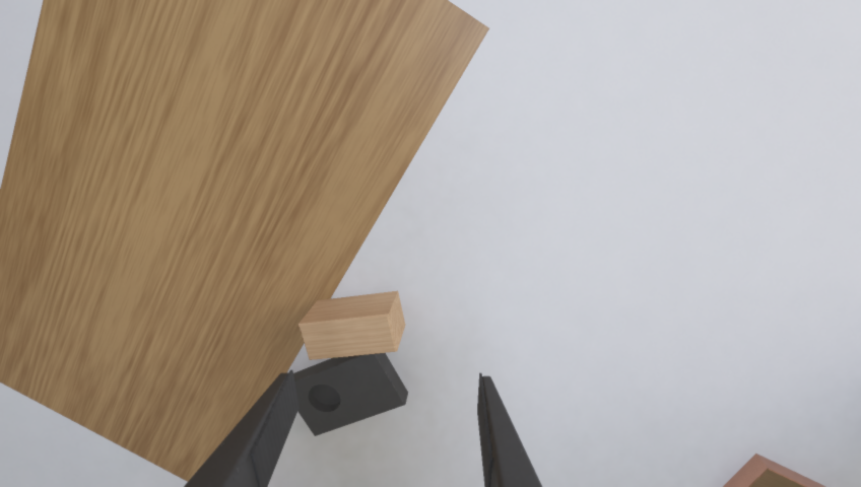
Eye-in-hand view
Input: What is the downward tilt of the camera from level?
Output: 71 degrees
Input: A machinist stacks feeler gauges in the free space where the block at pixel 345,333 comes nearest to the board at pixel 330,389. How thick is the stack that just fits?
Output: 9 millimetres
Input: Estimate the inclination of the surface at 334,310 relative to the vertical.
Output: 0 degrees
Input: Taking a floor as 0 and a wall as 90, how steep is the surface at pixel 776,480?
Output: 1 degree
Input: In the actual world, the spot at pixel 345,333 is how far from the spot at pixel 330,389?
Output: 66 millimetres
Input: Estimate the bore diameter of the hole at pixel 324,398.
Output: 21 millimetres
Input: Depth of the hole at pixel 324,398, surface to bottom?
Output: 7 millimetres
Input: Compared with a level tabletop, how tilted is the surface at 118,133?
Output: 0 degrees
